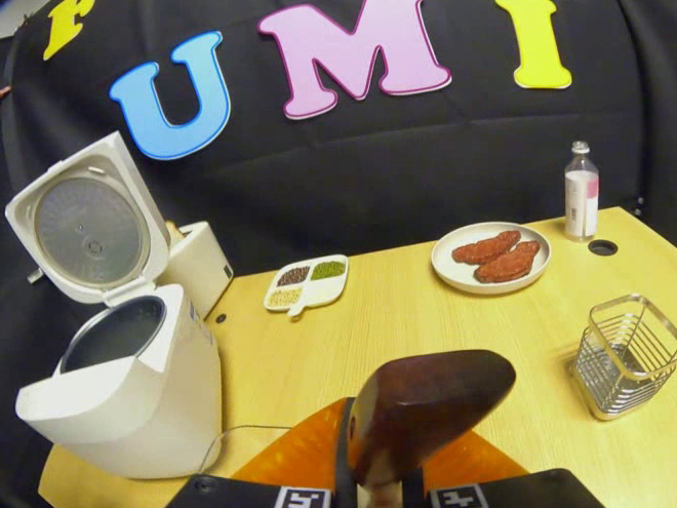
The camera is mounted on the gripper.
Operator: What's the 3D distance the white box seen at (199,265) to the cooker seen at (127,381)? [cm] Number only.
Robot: 41.6
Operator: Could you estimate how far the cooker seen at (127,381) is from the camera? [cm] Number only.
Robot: 22.6
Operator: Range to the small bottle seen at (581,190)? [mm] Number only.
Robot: 431
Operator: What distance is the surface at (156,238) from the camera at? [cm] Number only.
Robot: 41.2
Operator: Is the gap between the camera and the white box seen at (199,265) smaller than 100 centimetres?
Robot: Yes
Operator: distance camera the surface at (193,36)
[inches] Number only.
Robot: 20.1
